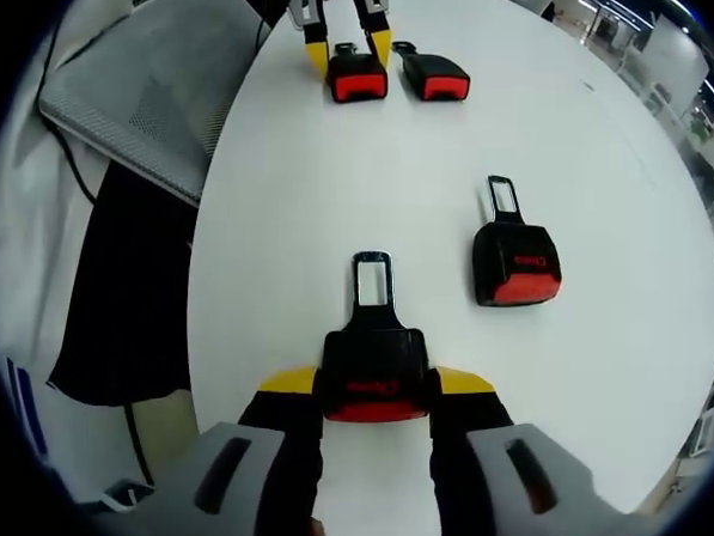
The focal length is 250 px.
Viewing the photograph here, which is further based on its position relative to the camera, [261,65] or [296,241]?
[261,65]

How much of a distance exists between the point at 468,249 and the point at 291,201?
0.125 meters

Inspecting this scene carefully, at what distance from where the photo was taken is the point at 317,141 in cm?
19.1

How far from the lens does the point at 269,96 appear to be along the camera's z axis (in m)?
0.223

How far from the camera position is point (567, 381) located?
121mm

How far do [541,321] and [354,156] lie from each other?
0.602ft

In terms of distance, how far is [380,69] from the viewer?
18.1cm

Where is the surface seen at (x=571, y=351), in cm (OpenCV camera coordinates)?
(15.5, 6.1, 12.8)

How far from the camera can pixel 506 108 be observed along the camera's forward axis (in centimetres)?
21.7

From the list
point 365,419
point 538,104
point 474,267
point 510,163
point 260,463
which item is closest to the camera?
point 260,463

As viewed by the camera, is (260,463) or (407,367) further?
(407,367)

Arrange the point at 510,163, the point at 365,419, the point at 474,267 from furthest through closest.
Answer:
the point at 510,163, the point at 474,267, the point at 365,419

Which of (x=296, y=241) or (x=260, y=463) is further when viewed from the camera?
(x=296, y=241)

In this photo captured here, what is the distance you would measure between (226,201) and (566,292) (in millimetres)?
269

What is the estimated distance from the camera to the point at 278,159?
0.185m

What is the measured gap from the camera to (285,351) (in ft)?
0.449

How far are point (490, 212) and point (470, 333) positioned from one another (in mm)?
90

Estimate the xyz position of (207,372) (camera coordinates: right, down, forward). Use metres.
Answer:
(-0.096, 0.067, 0.132)

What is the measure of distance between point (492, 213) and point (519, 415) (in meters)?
0.143

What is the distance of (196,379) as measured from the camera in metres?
0.130

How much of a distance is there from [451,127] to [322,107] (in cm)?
12.5

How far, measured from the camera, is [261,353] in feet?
0.448

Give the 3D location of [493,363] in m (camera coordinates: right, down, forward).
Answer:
(0.082, 0.058, 0.130)
